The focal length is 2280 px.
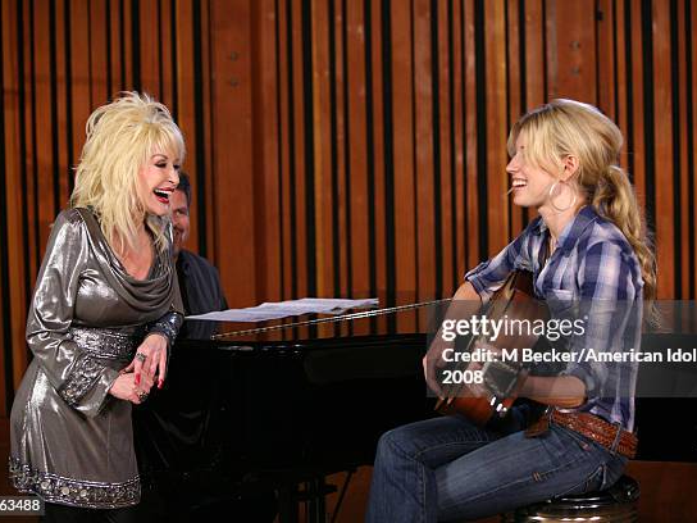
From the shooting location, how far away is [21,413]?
508cm

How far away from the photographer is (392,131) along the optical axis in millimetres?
11577

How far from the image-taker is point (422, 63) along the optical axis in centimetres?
1148

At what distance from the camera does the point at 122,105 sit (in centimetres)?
529

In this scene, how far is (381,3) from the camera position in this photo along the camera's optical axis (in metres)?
11.6

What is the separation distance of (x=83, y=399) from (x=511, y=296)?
0.96 meters

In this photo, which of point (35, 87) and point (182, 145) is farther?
point (35, 87)

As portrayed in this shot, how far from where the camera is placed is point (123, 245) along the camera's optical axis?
523 centimetres

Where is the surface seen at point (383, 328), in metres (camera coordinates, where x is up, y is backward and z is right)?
(-0.19, -6.42, 0.10)

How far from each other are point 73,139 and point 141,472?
640 centimetres

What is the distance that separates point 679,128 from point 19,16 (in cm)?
352

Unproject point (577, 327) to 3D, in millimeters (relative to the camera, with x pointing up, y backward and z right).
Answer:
(-135, -4655, 466)

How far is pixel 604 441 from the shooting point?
15.1 feet

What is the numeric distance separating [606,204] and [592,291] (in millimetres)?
410

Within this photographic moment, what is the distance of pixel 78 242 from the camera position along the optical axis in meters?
5.06

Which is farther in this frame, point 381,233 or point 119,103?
point 381,233

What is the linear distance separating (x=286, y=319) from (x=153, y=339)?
5.42 feet

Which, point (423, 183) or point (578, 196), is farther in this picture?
point (423, 183)

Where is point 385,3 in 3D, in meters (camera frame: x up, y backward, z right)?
(1.31, -11.56, 0.18)

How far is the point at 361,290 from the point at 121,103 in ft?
21.1

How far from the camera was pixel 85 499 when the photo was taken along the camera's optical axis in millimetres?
5041
